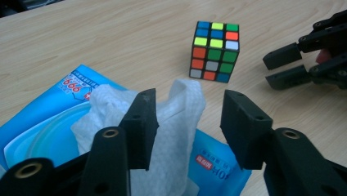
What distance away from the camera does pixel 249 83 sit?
24.8 cm

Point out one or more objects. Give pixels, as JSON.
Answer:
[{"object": "wet wipe", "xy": [179, 122]}]

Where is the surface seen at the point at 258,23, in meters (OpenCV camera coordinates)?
(0.160, -0.141, 0.331)

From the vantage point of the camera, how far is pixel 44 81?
26.3cm

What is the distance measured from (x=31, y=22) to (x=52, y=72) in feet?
0.58

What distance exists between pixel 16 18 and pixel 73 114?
37.2 cm

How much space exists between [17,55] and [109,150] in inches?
14.10

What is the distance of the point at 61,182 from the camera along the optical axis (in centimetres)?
6.0

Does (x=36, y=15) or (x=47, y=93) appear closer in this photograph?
(x=47, y=93)

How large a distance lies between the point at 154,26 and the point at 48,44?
0.637ft

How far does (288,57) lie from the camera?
22.0cm

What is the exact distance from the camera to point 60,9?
0.39 meters

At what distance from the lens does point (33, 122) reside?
0.14 meters

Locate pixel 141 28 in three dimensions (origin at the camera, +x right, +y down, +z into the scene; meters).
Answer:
(-0.059, -0.130, 0.332)

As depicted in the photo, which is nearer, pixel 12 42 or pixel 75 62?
pixel 75 62

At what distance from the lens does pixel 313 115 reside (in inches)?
8.46

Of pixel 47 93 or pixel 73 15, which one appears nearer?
pixel 47 93

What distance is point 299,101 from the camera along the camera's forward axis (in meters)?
0.23
